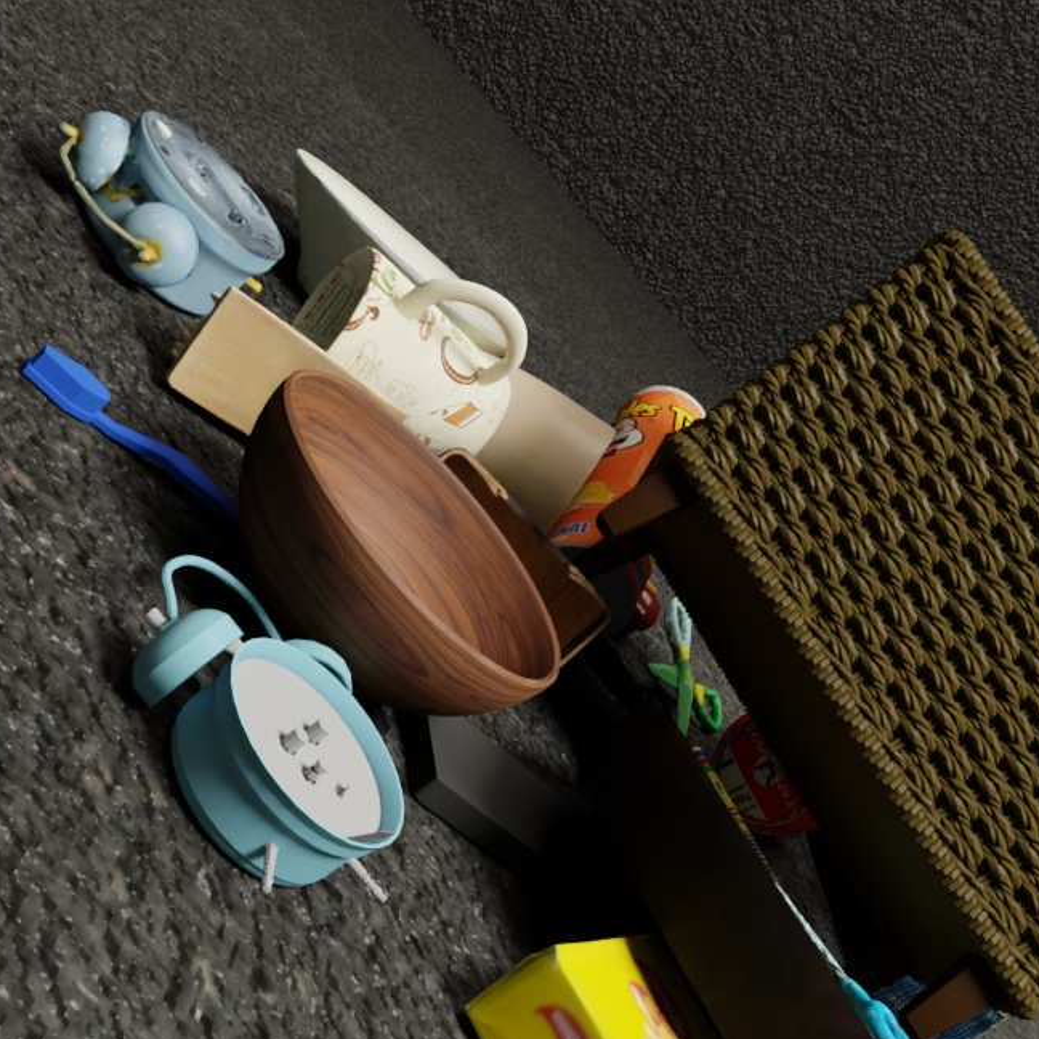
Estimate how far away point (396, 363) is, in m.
0.68
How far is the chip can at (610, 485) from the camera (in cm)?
88.3
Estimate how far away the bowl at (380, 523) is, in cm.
54.8
